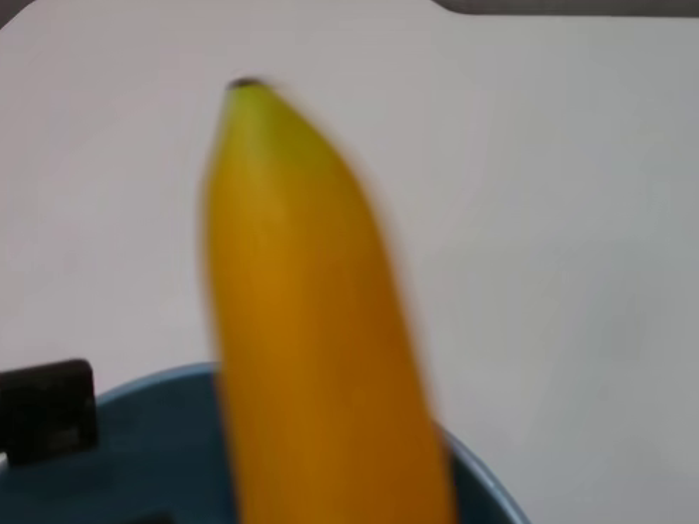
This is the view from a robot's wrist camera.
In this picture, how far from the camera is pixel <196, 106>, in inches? 23.0
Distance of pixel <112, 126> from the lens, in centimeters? 60.0
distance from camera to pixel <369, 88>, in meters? 0.537
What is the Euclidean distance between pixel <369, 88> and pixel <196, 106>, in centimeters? 12.6
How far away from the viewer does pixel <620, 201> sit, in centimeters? 40.4
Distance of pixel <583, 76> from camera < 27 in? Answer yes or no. Yes
